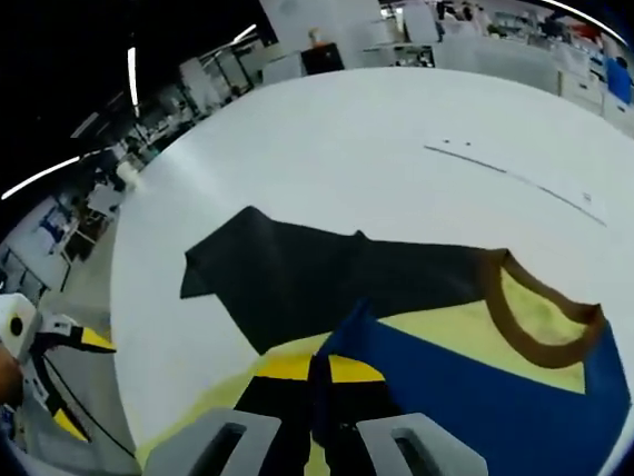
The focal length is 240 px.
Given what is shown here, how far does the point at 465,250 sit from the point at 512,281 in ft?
0.170

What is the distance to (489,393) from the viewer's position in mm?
98

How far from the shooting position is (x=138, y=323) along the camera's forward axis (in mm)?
259

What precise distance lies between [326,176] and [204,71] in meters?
5.627

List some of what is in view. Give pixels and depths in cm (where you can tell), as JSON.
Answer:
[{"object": "brown collar", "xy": [525, 344]}, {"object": "blue panel", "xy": [479, 404], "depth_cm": 9.6}]

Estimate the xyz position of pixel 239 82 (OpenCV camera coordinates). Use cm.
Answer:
(-167.6, -343.1, 416.8)

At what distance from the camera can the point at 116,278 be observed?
0.379 meters

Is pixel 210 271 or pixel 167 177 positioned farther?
pixel 167 177

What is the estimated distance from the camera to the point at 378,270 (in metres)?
0.196

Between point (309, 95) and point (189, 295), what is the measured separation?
748mm

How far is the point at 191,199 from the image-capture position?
45.1 cm

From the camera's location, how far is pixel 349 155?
0.345 meters

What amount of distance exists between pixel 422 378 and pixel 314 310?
0.103 metres

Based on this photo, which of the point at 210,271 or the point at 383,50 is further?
the point at 383,50

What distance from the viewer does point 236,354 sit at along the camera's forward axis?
7.39 inches

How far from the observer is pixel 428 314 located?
0.156 m

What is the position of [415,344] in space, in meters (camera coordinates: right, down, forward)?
(0.069, 0.073, 0.142)

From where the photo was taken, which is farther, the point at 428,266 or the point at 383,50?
the point at 383,50
